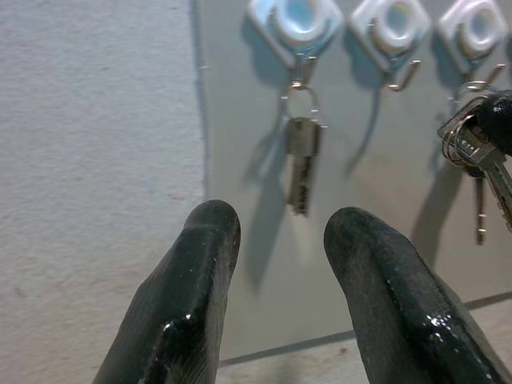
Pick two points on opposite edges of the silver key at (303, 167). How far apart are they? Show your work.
Physical size ≈ 5.4 cm
Edges: (303, 118), (303, 214)
Apparent size = 214 - 118 = 96 px
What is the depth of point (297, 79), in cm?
18.0
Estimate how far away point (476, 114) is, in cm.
14.3
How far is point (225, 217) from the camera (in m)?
0.090
